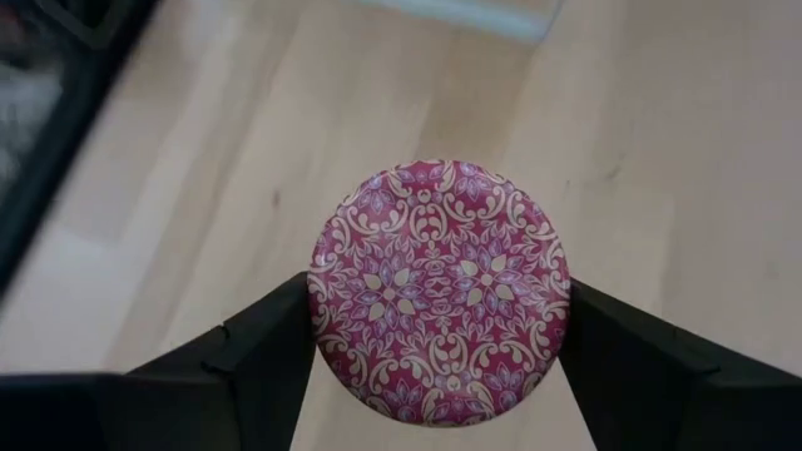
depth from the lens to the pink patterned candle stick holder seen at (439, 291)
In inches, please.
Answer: 3.6 inches
